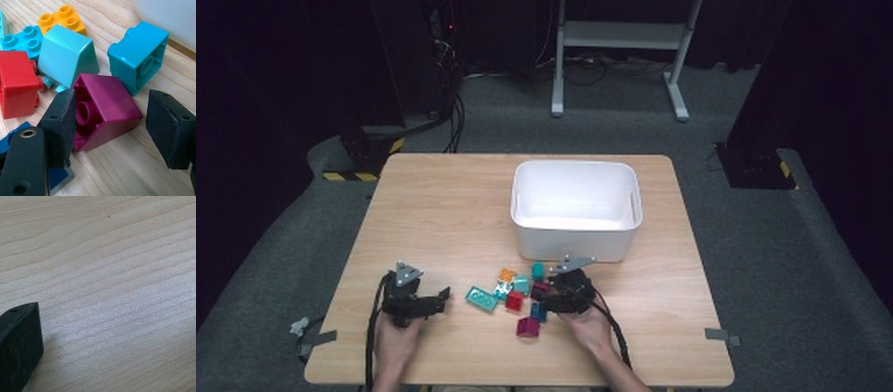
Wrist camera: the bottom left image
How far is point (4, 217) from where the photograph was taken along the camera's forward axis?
14.5cm

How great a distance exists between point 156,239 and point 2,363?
103 millimetres

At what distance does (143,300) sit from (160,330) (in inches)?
0.67

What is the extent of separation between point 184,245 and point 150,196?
0.146 feet

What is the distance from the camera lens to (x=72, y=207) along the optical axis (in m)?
0.148

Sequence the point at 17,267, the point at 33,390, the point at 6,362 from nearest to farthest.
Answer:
1. the point at 6,362
2. the point at 33,390
3. the point at 17,267

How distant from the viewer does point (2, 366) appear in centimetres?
6.3

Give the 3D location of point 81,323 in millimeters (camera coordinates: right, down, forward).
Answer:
(-7, 14, 107)

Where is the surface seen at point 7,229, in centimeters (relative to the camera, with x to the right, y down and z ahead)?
(-5.2, -3.8, 14.0)

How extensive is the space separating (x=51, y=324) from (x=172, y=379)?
0.058m

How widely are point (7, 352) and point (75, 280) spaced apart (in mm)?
61

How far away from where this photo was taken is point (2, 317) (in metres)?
0.076

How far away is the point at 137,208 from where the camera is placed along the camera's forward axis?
0.475 feet

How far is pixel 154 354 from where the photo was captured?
9.8 cm

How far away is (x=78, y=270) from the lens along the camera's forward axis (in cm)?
12.3

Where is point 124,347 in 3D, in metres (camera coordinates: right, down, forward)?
(0.012, 0.024, 0.100)

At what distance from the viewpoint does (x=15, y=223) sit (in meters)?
0.142

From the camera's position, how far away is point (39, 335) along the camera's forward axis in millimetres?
88

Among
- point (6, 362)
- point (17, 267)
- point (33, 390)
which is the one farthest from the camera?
point (17, 267)

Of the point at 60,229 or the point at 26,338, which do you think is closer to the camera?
the point at 26,338

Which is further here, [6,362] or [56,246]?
[56,246]

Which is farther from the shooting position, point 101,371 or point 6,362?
point 101,371
